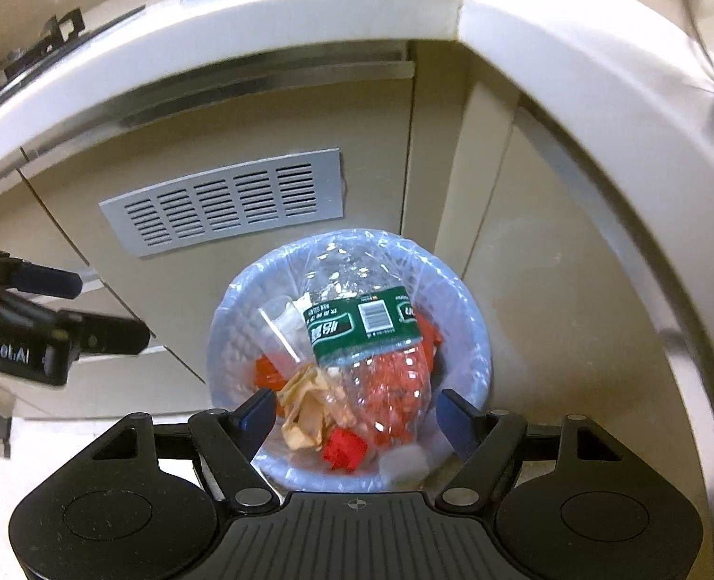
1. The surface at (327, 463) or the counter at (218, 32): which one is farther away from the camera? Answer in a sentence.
I think the surface at (327, 463).
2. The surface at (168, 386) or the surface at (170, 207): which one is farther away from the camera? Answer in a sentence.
I think the surface at (168, 386).
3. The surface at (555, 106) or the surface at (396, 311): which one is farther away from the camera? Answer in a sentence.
I think the surface at (396, 311).
